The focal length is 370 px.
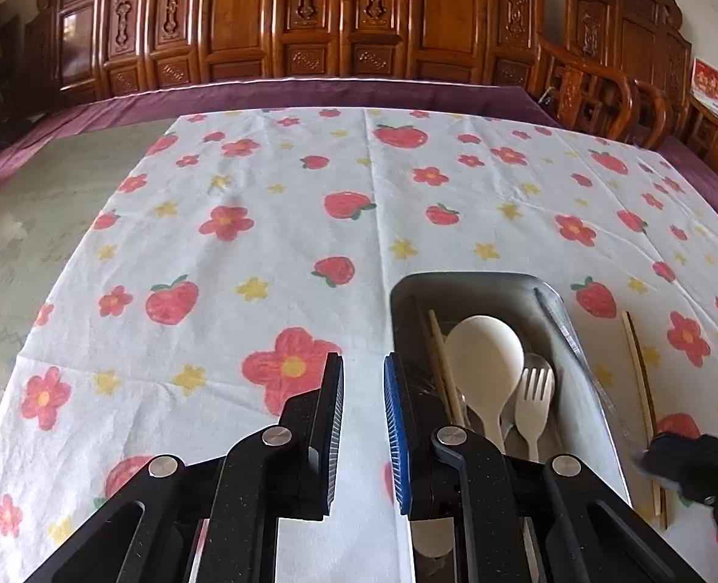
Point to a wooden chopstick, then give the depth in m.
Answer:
[444,362], 0.231 m

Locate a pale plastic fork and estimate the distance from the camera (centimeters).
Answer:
[534,393], 22.2 centimeters

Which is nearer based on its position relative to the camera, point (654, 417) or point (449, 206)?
point (654, 417)

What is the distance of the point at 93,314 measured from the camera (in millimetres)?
271

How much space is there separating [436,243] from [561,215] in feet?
0.592

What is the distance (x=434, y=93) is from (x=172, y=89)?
0.864 metres

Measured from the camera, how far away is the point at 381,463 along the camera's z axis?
0.211m

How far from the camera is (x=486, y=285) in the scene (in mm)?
251

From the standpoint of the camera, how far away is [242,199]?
1.262ft

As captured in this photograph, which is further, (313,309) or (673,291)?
(673,291)

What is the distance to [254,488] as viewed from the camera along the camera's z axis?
63 millimetres

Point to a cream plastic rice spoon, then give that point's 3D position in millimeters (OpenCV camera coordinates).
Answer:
[483, 353], at (82, 42, 235)

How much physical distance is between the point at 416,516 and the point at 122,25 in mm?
1579

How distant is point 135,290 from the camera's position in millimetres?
293

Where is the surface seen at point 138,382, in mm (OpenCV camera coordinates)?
(-162, 69, 236)

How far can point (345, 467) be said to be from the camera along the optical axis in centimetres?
20.8

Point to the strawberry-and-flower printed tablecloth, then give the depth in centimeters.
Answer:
(256, 223), 35.8 centimeters

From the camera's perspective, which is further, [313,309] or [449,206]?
[449,206]

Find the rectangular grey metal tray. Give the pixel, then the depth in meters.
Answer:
(462,279), 0.247 meters

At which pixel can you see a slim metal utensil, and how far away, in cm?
[571, 344], 21.3 cm

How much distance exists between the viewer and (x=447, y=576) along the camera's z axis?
160 millimetres

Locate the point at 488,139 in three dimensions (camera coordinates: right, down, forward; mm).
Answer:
(202, -236, 522)

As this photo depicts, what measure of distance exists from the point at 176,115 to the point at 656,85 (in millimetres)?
1767
